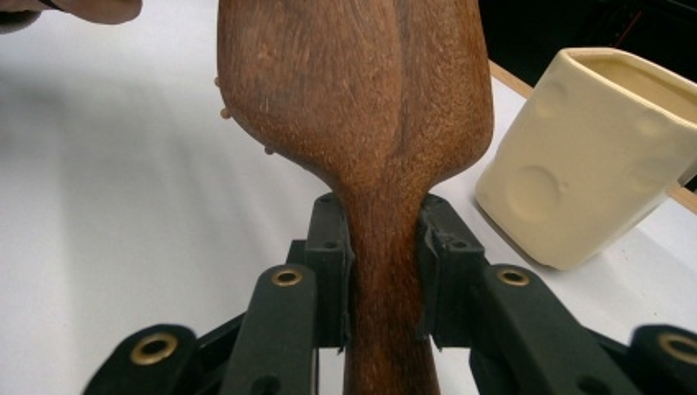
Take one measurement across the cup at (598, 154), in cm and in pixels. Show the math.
Physical size: about 13.5 cm
Edge pixels: (533, 259), (654, 65)
Apparent size = sqrt((654 - 533)^2 + (259 - 65)^2) = 229 px
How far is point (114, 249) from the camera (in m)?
0.170
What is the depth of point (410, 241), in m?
0.087
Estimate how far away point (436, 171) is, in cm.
9.1
